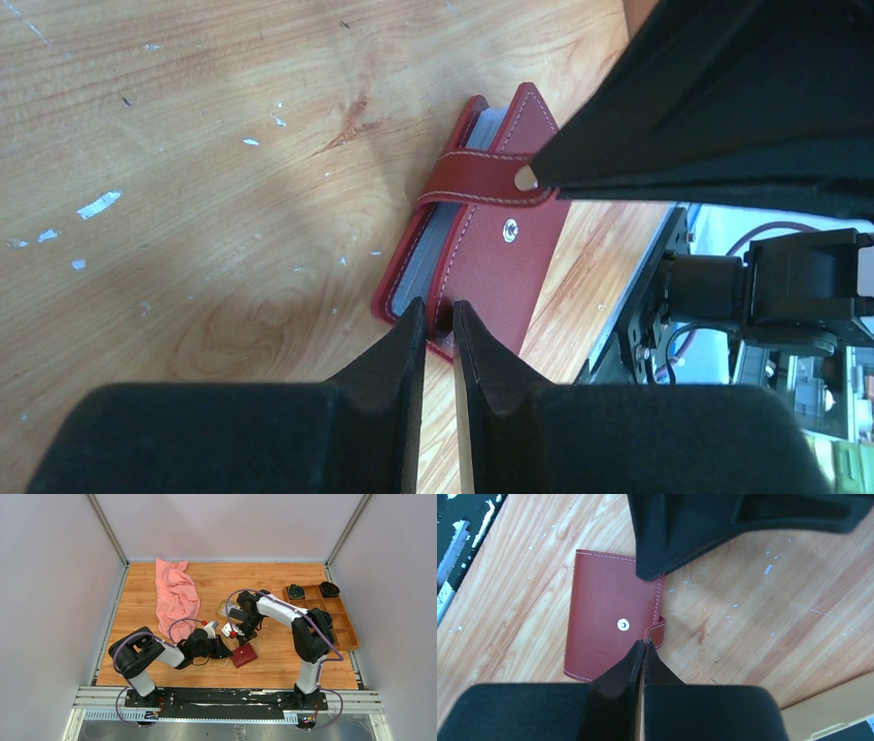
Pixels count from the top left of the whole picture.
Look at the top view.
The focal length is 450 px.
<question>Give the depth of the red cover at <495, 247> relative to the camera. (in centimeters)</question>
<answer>16.4 centimeters</answer>
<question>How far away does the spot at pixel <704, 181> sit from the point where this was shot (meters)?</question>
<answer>0.105 meters</answer>
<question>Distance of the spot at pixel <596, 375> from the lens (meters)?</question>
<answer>0.316 meters</answer>
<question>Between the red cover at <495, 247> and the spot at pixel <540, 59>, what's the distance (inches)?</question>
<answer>5.0 inches</answer>
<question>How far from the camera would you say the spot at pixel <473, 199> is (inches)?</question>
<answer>5.8 inches</answer>
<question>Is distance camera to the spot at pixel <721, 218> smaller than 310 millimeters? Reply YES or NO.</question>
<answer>NO</answer>
